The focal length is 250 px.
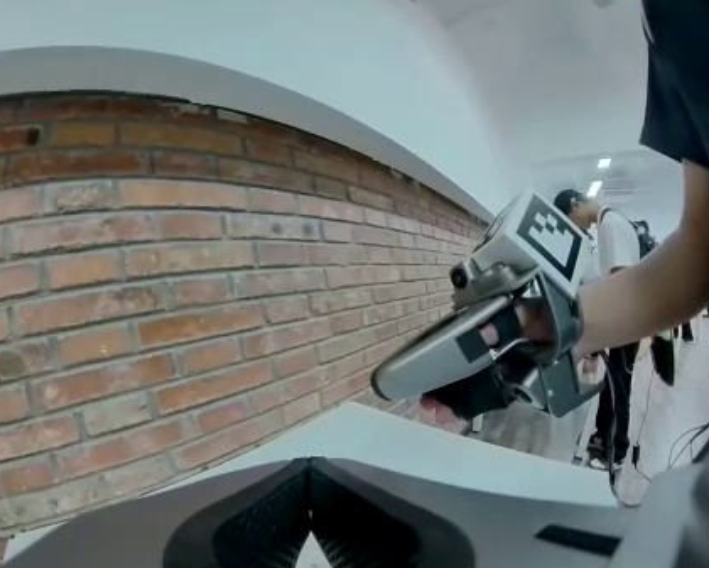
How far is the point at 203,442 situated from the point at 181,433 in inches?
1.85

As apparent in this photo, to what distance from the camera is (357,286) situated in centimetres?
70.8

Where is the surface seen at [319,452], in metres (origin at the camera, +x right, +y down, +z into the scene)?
(-0.058, 0.325, 0.424)

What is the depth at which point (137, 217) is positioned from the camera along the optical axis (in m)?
0.320

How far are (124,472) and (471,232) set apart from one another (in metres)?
1.891

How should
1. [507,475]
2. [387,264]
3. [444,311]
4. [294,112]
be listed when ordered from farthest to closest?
1. [444,311]
2. [387,264]
3. [294,112]
4. [507,475]

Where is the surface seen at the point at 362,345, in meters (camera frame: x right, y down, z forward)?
(0.024, 0.172, 0.707)

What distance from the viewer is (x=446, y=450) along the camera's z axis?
0.416m

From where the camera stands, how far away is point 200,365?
36.9cm

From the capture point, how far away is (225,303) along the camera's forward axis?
0.423 metres

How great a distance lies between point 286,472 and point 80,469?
43.8cm

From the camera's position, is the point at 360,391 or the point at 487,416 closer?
the point at 360,391

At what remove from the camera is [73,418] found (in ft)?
0.645

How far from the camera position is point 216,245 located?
42.1cm

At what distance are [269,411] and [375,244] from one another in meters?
0.560

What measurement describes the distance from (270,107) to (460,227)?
48.65 inches

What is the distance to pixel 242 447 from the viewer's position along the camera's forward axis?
0.402 meters

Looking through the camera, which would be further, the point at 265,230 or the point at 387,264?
the point at 387,264

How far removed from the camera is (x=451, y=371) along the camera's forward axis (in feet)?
0.508

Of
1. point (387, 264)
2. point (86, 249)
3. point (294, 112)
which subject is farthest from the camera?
point (387, 264)

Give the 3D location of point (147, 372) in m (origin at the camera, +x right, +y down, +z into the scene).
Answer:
(-0.321, 0.130, 0.300)

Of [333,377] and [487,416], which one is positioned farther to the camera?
[487,416]

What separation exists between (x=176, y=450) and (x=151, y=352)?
18.2 centimetres
